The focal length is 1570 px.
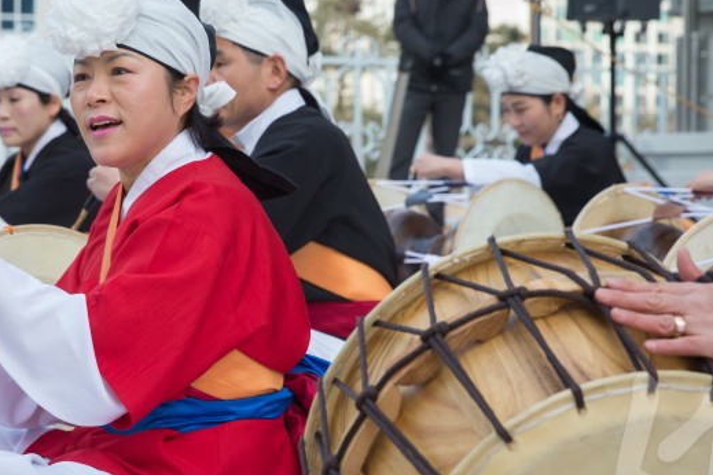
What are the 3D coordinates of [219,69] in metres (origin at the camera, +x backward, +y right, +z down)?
(-4.49, -0.39, -0.48)

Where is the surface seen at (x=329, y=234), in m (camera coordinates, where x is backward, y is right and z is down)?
(-4.32, -0.08, -0.01)

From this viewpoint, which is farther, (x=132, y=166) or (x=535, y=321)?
(x=132, y=166)

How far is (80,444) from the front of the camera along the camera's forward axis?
10.7 ft

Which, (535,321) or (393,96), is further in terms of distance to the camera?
(393,96)

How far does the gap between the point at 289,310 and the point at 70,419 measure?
557mm

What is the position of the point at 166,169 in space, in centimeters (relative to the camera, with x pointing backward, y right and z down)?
(-320, -39, -14)

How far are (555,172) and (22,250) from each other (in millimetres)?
3082

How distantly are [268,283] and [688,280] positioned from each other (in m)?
1.14

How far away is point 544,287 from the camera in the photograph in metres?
2.07

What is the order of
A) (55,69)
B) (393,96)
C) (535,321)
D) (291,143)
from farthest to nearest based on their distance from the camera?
(393,96) → (55,69) → (291,143) → (535,321)

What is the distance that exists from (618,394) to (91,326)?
48.3 inches

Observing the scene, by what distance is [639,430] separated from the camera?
6.36 feet

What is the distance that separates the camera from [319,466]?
7.32 ft

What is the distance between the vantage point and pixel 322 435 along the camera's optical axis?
2.25m

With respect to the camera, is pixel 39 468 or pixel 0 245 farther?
pixel 0 245

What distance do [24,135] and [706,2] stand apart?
28.9 feet

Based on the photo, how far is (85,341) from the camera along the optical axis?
2.85m

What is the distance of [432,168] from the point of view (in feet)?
21.2

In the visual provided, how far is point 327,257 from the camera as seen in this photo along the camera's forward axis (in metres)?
4.30

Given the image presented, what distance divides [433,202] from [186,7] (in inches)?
149

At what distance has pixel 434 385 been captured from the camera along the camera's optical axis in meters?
2.09

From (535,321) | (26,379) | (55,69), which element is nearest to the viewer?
(535,321)
